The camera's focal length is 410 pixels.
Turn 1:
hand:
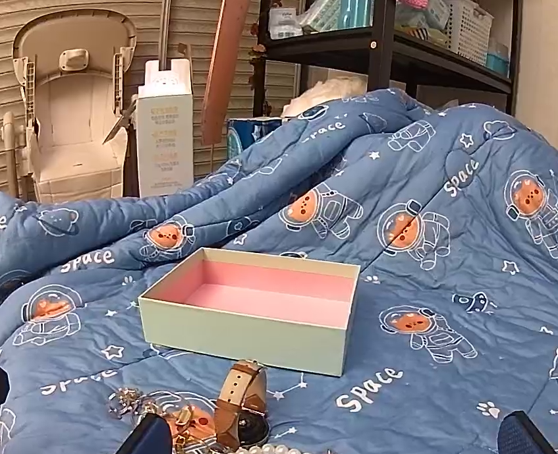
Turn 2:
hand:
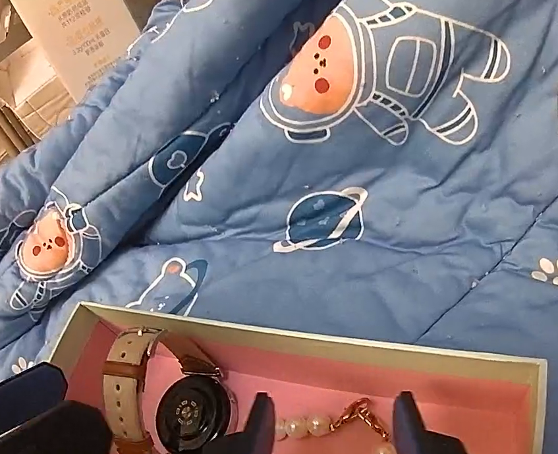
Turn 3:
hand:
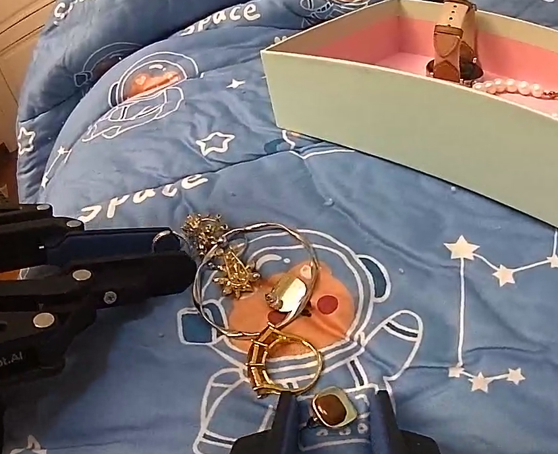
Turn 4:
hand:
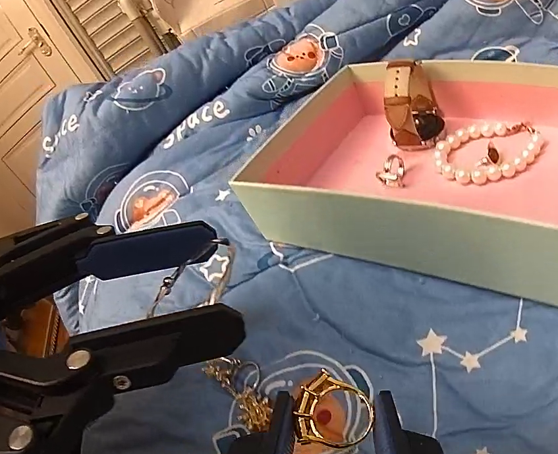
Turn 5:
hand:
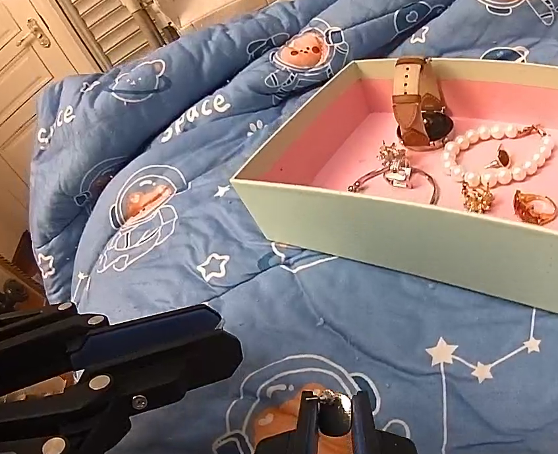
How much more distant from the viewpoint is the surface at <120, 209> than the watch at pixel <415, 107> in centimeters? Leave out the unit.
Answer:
11.2
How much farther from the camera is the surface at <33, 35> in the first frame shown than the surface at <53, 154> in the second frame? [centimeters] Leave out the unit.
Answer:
92.2
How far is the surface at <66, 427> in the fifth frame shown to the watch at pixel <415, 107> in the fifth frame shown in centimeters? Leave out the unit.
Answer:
23.4
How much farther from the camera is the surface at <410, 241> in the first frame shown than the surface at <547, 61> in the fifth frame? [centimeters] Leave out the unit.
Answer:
27.2
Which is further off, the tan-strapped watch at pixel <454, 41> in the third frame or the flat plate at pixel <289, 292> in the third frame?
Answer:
tan-strapped watch
